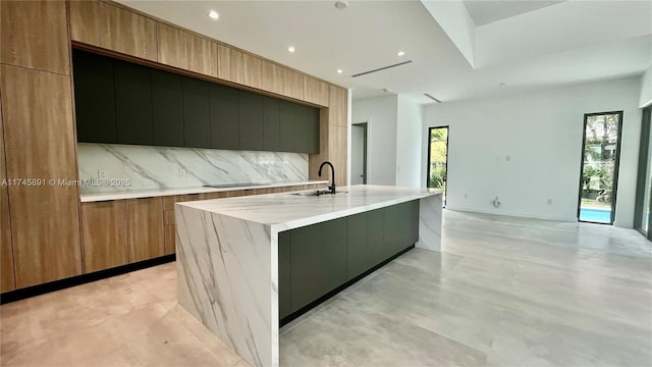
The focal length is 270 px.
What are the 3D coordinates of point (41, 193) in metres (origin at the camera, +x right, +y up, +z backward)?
(-2.43, -0.08, -2.33)

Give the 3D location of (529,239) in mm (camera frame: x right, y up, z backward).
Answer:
(3181, -869, -4273)

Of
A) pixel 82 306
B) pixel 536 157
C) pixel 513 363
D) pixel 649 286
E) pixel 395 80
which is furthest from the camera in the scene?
pixel 536 157

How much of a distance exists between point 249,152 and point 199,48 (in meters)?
1.72

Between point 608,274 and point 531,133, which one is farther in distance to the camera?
point 531,133

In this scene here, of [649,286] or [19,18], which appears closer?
[19,18]

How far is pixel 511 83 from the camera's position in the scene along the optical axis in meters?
5.23

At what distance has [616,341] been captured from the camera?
177 cm

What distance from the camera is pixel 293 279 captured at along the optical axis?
76.1 inches

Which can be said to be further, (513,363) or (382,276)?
(382,276)

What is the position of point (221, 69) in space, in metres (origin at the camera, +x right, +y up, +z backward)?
(-1.35, 1.47, -3.54)

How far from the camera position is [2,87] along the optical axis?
2.13m

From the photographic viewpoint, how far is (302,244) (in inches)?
78.0

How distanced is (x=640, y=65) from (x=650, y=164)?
1598 mm

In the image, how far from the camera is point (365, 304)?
2.23 meters

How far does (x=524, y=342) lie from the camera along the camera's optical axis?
5.78ft

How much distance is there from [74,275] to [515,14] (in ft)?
18.9

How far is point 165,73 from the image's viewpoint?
326 centimetres

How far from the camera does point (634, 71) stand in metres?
4.61

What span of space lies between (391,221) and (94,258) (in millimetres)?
3033

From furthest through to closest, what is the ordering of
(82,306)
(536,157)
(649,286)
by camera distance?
(536,157) > (649,286) > (82,306)

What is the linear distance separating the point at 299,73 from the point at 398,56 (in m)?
1.69

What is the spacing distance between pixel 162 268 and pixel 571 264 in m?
4.62
